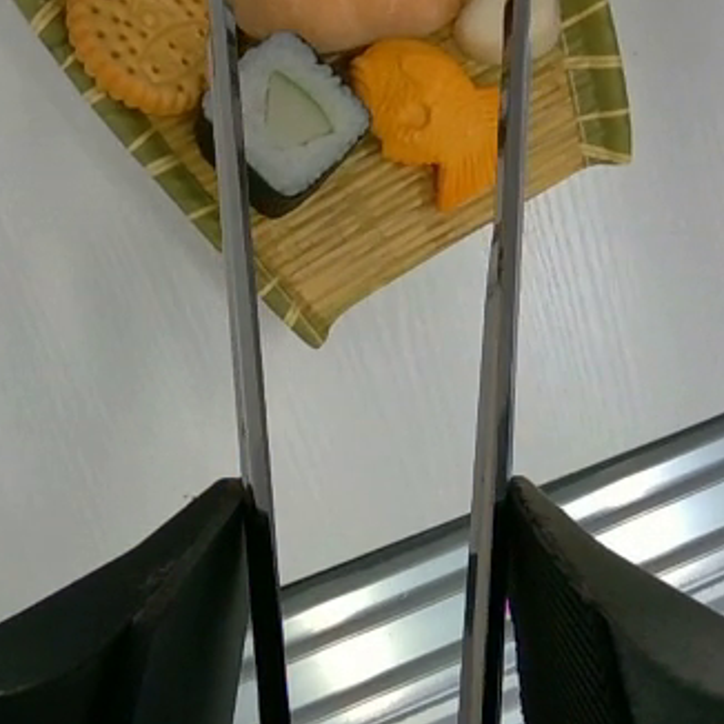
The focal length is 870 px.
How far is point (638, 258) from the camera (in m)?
0.330
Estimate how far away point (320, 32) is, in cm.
26.6
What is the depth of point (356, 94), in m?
0.265
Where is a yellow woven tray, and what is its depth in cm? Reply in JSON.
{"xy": [378, 263], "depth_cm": 28.5}
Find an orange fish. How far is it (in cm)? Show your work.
Location: (427, 114)
Edges: (402, 38), (474, 201)
Apparent span = sqrt((474 - 402)^2 + (201 - 38)^2) = 178 px
Real span: about 5.4 cm
Depth = focal length * real span / apparent span = 870 * 5.4 / 178 = 26.4 cm
